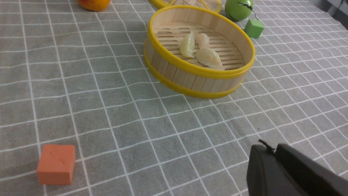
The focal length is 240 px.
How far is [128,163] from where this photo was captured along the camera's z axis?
34.6 cm

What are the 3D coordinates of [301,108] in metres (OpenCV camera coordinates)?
(0.281, 0.016, 0.551)

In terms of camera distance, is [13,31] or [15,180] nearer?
[15,180]

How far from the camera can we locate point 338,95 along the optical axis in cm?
62.2

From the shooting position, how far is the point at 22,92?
0.369 m

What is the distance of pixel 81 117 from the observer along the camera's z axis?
37.1cm

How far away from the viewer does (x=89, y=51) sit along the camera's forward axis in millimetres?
468

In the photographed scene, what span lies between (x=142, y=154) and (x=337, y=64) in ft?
2.210

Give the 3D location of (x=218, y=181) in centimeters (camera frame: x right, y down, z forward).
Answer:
(6.4, 12.0, 36.9)

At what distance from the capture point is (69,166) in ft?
0.938

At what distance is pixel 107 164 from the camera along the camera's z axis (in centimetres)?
33.5

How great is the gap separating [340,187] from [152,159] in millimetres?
298

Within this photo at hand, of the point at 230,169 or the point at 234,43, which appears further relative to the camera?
the point at 234,43

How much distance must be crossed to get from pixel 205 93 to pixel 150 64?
0.385 feet

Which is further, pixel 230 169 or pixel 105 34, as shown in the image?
pixel 105 34

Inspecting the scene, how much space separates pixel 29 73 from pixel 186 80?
258mm

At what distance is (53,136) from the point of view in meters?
0.340
